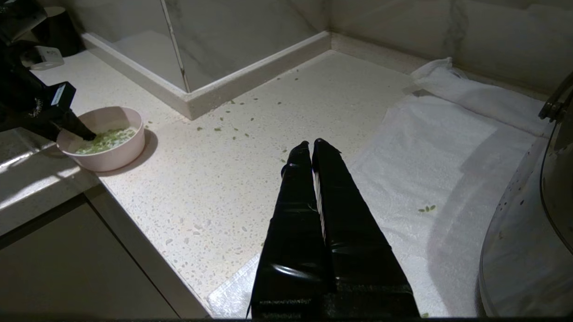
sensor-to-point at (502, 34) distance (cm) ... 52
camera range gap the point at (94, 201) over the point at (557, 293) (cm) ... 33
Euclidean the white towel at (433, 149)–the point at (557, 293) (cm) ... 31
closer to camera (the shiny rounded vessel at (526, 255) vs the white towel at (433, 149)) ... shiny rounded vessel
